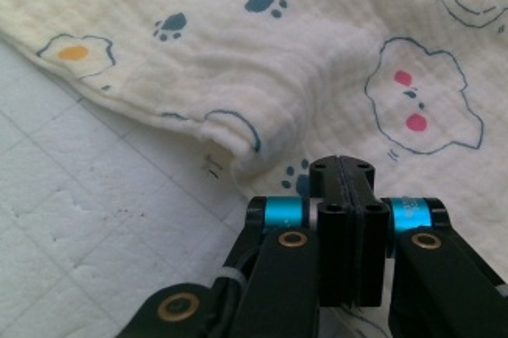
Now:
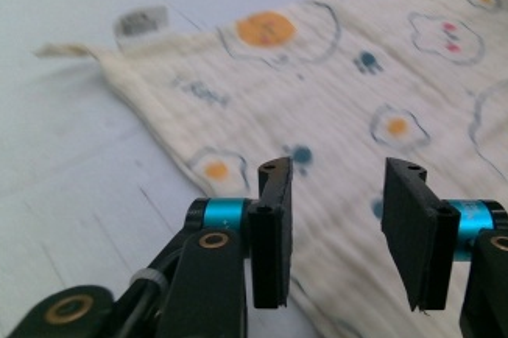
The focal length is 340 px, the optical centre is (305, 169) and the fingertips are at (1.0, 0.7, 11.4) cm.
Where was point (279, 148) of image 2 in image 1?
[151, 25]
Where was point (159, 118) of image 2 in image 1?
out of view
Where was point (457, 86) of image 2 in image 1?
out of view
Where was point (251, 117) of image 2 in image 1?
out of view
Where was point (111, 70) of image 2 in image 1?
out of view
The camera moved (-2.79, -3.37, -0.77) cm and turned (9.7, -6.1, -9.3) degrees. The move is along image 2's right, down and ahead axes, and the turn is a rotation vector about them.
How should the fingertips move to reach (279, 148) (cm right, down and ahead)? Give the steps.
In image 1: (151, 25)
Lens distortion: small
Without the rotation = (151, 25) rotated by (-9.7, 6.1, 9.3) degrees = (218, 75)
Shift in y = 75 - 148 = -73 px
Pixels from centre = 75 - 169 = -94 px
Depth = (focal length * move down - pixels from centre * move ahead) / shift = (340 * (-3.37) - (-94) * (-0.77)) / (-73) = (-1145.8 - 72.38) / (-73) = -1218.18 / (-73) = 16.7 cm
Right of the camera = (x - centre x) * depth / focal length = (279 - 305) * 16.7 / 340 = -1.3 cm
Down from the camera = (y - centre y) * depth / focal length = (148 - 169) * 16.7 / 340 = -1.0 cm
From the fingertips = (right, down, depth) - fingertips = (-1.3, -1.0, 16.7) - (1.0, 0.7, 11.4) = (-2.3, -1.7, 5.3) cm
Between the fingers? no
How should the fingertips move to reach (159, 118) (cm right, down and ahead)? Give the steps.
In image 1: out of view, so can't triangulate
Estimated depth ~ 16.5 cm
Right of the camera = (x - centre x) * depth / focal length = (159 - 305) * 16.5 / 340 = -7.1 cm
Down from the camera = (y - centre y) * depth / focal length = (118 - 169) * 16.5 / 340 = -2.5 cm
From the fingertips = (right, down, depth) - fingertips = (-7.1, -2.5, 16.5) - (1.0, 0.7, 11.4) = (-8.1, -3.2, 5.1) cm
Between the fingers? no
